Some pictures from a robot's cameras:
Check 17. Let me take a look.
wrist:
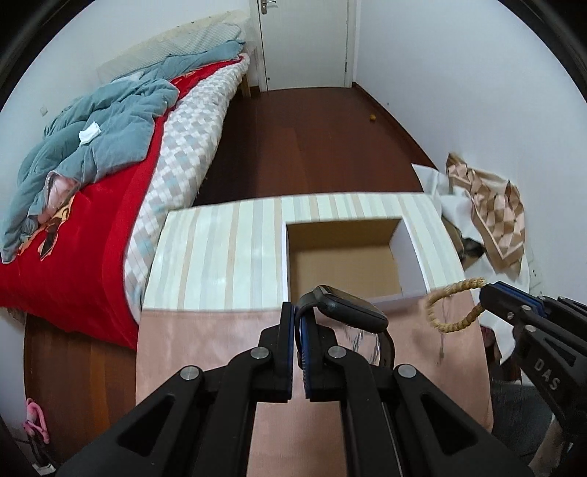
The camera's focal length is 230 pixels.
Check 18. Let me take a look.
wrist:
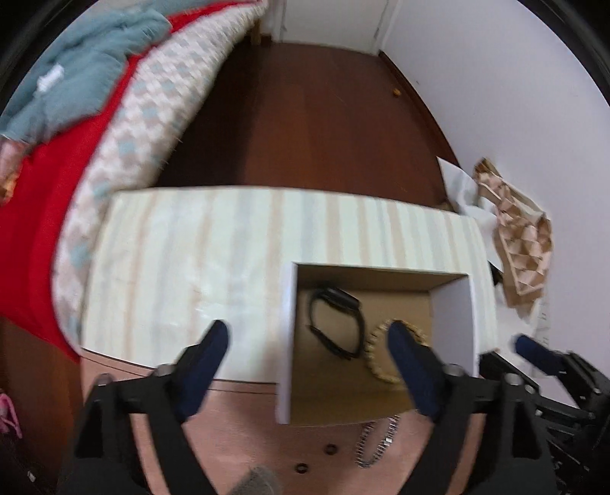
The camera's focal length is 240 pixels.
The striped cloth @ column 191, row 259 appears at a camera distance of 230 millimetres.
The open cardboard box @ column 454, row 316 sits 206 millimetres from the camera.
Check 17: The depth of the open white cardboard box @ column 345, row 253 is 354 millimetres.
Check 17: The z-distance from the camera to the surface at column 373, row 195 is 422 millimetres.
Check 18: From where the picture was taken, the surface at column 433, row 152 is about 1036 millimetres away.
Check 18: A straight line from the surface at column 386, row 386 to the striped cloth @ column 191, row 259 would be 252 millimetres long.
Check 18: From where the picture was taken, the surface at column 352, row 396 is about 206 millimetres away.
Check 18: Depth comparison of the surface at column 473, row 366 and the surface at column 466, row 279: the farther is the surface at column 466, row 279.
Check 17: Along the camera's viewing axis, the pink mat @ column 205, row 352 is 280 millimetres out.
